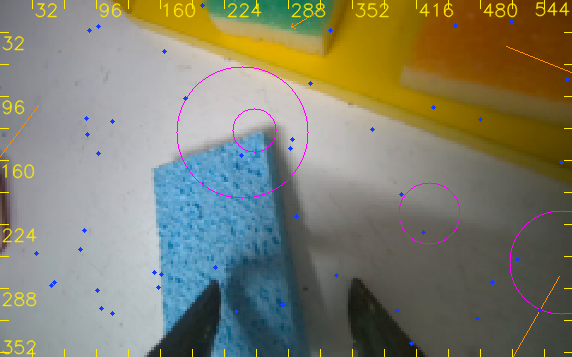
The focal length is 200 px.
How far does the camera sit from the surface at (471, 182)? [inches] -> about 3.4 in
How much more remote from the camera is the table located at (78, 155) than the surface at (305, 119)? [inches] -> about 2.4 in
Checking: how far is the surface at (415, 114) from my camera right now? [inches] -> about 3.4 in
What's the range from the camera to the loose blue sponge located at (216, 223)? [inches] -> about 4.2 in
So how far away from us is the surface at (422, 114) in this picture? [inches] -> about 3.4 in
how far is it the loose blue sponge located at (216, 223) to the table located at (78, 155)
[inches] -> about 6.4 in
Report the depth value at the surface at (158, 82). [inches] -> about 5.9 in
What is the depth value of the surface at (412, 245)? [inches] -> about 3.6 in
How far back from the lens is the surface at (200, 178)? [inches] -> about 4.4 in
